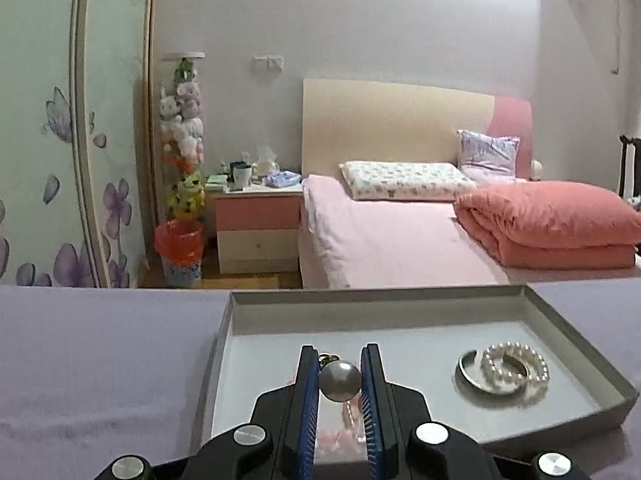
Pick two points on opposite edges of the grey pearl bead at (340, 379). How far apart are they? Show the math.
Physical size ≈ 1.4 cm
Opposite edges: (333, 402), (346, 361)
Size in the image = √((346 - 333)² + (402 - 361)²) = 43 px
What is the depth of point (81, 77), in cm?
110.5
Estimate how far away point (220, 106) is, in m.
2.037
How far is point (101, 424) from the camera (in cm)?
23.9
